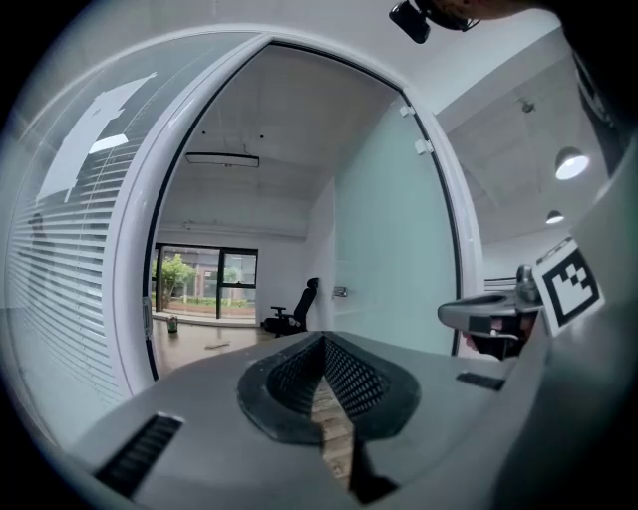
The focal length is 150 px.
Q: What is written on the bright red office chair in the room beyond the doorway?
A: The office chair is black rather than red, and no writing is visible on it.
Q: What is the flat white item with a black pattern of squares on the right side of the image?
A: A printed fiducial marker
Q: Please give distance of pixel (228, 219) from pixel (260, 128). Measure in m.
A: Between pixel (228, 219) and pixel (260, 128), the distance is 2.07 metres.
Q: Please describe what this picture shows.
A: A fisheye view from a gripper-mounted camera looks through a doorway with an open frosted glass door into a bright, mostly empty room with an office chair and windows at the far end.
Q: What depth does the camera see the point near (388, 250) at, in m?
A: The point near (388, 250) lies at roughly 0.80 metres from the camera.
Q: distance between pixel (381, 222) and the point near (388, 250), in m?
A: Measured point to point, pixel (381, 222) and the point near (388, 250) are 0.18 metres apart.
